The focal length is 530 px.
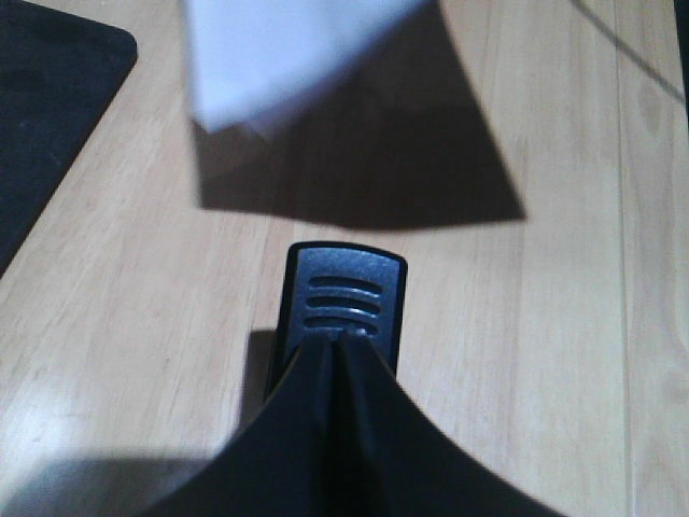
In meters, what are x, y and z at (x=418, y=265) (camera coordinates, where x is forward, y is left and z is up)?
(0.229, -0.037, -0.012)

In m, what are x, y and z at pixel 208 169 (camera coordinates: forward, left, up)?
(0.241, 0.056, 0.030)

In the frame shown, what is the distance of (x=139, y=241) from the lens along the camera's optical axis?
0.221 meters

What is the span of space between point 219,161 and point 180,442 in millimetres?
120

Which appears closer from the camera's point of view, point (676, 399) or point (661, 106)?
point (676, 399)

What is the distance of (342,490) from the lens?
104mm

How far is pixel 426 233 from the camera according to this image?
0.237m

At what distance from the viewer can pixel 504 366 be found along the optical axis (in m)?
0.212

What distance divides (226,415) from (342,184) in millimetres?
112

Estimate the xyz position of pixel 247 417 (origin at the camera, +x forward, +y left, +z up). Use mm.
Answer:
(192, 30, -65)

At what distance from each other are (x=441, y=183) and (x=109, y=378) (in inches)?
6.43

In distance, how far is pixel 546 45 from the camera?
308 mm

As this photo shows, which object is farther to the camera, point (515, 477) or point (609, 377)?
point (609, 377)

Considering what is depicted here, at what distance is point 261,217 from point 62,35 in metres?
0.134

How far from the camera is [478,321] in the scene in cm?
21.9

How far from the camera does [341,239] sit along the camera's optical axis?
0.760 ft

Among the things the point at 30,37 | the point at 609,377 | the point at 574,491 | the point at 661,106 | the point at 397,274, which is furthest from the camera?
the point at 661,106

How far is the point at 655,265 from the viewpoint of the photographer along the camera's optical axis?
240 mm

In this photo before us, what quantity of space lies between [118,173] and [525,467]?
0.202 m

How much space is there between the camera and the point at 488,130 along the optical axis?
270 mm

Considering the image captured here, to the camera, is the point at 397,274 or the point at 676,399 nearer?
the point at 397,274

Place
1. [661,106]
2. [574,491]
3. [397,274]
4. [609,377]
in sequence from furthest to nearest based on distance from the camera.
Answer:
[661,106], [609,377], [574,491], [397,274]

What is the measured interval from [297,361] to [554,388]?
0.148 metres
